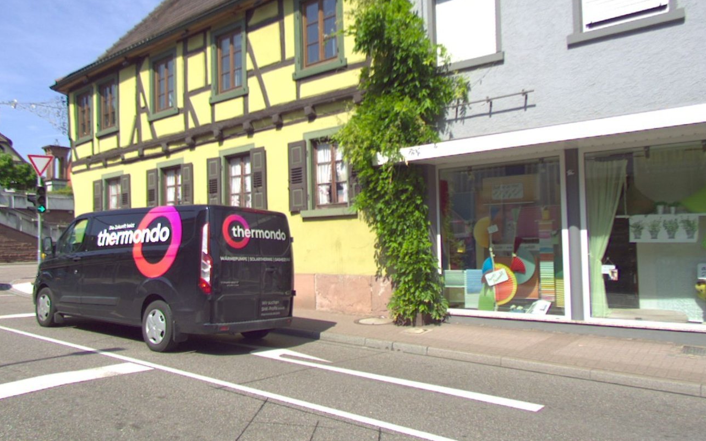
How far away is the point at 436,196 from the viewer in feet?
30.6

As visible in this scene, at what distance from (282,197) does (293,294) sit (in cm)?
460

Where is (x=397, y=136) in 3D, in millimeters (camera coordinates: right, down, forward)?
(687, -1307, 8879)

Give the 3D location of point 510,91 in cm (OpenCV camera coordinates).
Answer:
(234, -189, 851)

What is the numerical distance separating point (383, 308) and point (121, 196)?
9.49 meters

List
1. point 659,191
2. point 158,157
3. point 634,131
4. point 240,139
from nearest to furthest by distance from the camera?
point 634,131 < point 659,191 < point 240,139 < point 158,157

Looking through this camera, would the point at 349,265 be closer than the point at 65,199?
Yes

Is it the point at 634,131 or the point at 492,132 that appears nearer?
the point at 634,131

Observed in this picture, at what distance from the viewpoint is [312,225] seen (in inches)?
301

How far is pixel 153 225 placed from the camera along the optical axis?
729 centimetres

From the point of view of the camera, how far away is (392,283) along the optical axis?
9789 millimetres

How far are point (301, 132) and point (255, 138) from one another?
54.5 inches

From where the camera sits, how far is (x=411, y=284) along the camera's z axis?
29.3 ft

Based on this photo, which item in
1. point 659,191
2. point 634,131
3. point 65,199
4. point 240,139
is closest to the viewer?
point 634,131

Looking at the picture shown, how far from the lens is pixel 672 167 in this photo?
8.30 m

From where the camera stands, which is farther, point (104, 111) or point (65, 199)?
point (65, 199)

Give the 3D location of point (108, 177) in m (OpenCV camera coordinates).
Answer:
(-7.22, -1.22, 15.58)

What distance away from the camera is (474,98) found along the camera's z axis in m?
8.82

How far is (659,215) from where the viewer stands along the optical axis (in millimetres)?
8055

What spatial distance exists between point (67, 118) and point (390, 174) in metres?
13.4

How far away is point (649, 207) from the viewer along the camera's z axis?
809 cm

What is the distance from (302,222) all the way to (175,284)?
6.08 ft

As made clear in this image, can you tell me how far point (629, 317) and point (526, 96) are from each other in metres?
3.32
